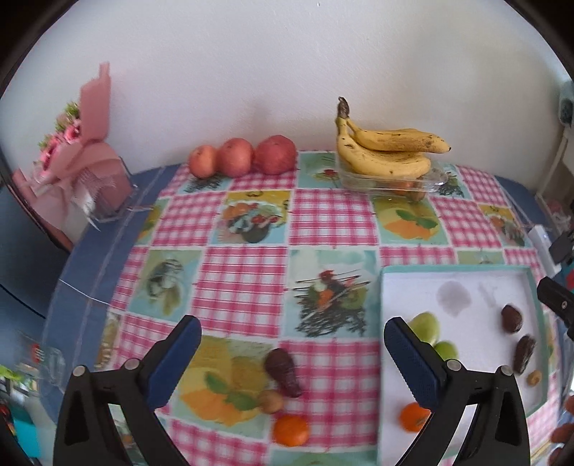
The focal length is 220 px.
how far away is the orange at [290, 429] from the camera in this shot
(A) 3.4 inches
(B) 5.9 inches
(B)
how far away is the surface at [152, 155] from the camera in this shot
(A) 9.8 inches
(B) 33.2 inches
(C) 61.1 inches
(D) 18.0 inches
(D)
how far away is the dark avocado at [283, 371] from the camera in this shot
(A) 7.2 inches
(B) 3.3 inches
(A)
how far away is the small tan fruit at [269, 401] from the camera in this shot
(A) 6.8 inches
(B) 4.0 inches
(A)
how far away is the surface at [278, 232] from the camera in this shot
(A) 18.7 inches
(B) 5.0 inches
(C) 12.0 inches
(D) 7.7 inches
(C)
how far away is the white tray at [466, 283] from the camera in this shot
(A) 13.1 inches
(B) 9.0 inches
(B)
